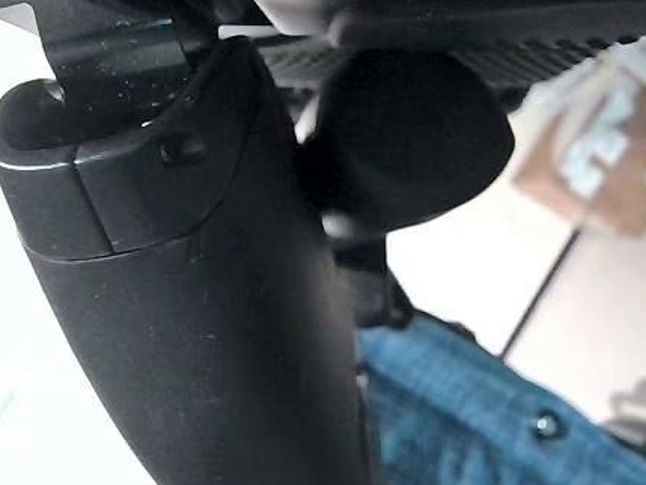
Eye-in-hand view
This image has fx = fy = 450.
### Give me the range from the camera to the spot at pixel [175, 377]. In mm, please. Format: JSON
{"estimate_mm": 72}

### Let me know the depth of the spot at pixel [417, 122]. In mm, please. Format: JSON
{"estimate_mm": 73}

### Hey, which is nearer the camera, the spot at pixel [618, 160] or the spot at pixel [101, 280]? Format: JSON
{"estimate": "spot at pixel [101, 280]"}

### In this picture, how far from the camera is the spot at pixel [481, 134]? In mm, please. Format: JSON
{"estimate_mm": 75}

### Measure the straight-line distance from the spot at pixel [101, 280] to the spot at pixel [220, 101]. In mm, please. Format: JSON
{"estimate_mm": 29}

